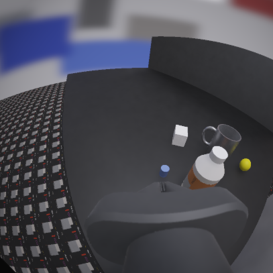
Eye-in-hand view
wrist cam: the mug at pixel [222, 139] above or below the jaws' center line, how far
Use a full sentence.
For the arm to point straight at the mug at pixel [222, 139], its up/down shift in the gripper's own frame is 3.5 cm up.
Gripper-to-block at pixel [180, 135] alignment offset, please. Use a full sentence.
Depth aside, aligning with the block at pixel [180, 135] needs a move of 6.9 cm to the right and 4.1 cm up.
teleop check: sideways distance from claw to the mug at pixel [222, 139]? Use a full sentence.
To be in line with the mug at pixel [222, 139], the fingertips should slide 17.1 cm to the right.
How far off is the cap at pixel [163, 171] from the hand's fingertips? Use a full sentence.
Distance from the claw tips to the cap at pixel [163, 171] is estimated at 13.0 cm.
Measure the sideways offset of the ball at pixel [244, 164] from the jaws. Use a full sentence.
The arm's lateral step to align the jaws with the ball at pixel [244, 164] is 26.5 cm to the right.
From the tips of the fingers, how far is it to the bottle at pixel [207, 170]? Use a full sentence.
The bottle at pixel [207, 170] is located 9.3 cm from the end effector's fingertips.
